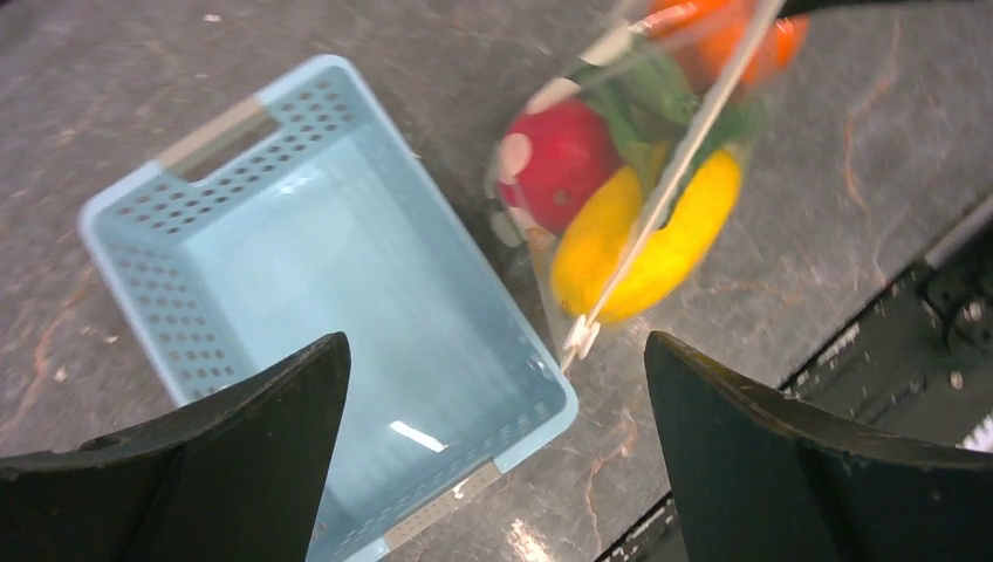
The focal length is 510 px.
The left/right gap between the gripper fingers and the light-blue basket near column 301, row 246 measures 6.3 inches left.
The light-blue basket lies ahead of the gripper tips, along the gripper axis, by 8.0 inches.
